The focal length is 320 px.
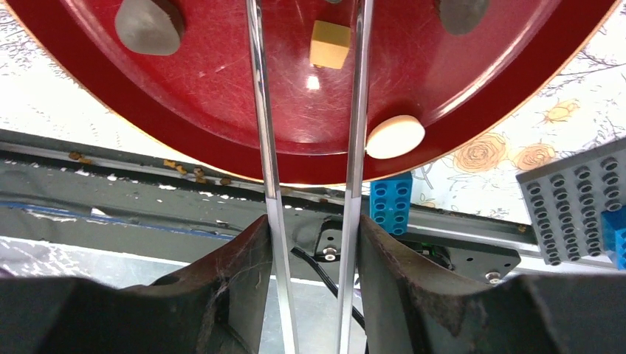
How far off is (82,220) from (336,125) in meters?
0.280

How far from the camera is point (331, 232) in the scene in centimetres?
30.2

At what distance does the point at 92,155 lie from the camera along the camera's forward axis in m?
0.291

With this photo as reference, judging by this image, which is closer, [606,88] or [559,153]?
[606,88]

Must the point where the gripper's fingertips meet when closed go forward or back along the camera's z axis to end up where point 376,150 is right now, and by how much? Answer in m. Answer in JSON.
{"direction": "forward", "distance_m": 0.070}

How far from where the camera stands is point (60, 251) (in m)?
0.364

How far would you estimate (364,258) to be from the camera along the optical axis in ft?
0.375

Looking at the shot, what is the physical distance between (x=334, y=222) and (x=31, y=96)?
0.838ft

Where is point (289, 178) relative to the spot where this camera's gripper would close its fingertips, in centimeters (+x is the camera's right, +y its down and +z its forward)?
(-1.9, -2.0, 8.7)

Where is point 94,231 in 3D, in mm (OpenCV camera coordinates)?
(-232, 54, 332)

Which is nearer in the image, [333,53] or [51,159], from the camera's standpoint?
[333,53]

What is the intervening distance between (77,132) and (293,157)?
17.2 centimetres

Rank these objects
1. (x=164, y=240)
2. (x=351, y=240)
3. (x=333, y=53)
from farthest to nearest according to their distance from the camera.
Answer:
(x=164, y=240) → (x=333, y=53) → (x=351, y=240)

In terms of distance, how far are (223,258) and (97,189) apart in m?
0.268

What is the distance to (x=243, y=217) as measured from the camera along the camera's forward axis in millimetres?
305

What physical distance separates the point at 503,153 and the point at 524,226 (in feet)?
0.370

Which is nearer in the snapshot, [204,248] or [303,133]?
[303,133]

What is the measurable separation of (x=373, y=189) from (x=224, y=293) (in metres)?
0.190

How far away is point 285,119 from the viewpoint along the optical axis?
225 millimetres

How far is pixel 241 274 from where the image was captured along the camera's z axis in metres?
0.083

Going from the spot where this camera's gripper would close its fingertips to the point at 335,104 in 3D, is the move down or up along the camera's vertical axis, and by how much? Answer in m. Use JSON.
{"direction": "up", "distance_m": 0.070}

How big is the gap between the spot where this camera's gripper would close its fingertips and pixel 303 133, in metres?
0.099

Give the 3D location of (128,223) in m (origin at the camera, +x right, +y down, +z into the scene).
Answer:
(-0.189, 0.044, 0.320)

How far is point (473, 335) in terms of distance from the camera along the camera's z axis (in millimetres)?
43

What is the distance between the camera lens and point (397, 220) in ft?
0.872

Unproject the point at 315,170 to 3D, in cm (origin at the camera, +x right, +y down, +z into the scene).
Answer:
(0.0, -0.7, 23.9)

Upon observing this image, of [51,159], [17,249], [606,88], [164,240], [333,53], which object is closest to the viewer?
[333,53]
